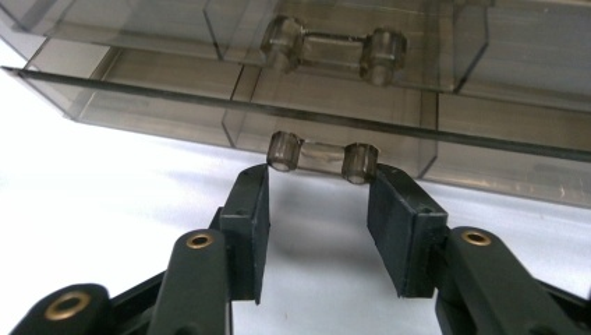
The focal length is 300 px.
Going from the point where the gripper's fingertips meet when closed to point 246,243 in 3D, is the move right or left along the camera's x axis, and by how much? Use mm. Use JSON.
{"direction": "left", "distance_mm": 19}

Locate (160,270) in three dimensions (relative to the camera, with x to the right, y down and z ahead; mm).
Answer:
(-47, 36, 106)

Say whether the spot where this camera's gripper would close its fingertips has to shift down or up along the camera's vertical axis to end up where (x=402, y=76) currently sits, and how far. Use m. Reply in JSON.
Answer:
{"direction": "up", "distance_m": 0.032}

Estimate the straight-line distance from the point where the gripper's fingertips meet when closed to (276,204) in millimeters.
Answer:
17

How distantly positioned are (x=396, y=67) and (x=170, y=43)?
0.209 feet

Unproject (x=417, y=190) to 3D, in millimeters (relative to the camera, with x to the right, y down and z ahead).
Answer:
(30, 6, 73)

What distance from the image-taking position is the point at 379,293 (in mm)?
99

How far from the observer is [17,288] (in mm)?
105

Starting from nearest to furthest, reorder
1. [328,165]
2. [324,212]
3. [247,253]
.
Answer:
1. [247,253]
2. [328,165]
3. [324,212]

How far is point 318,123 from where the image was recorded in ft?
0.264

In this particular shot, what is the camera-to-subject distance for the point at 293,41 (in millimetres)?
74

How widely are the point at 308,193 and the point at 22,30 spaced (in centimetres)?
11.4

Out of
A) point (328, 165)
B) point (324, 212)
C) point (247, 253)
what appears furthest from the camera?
point (324, 212)

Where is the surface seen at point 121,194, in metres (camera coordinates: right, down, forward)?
(-0.068, 0.011, 0.119)

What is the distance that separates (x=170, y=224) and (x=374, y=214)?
74 millimetres

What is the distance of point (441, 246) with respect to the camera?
64mm

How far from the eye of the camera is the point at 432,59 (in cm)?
7.7

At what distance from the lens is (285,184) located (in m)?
0.117

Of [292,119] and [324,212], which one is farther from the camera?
[324,212]

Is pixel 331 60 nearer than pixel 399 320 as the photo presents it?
Yes

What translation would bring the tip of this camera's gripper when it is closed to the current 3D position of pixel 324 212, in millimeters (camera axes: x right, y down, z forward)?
(2, 10, 0)

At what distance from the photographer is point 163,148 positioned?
0.415ft

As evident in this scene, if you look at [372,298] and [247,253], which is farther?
[372,298]

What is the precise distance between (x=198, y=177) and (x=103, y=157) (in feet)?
0.142

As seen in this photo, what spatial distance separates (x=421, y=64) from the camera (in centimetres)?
7.9

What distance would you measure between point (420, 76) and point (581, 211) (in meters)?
0.084

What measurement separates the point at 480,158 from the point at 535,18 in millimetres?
34
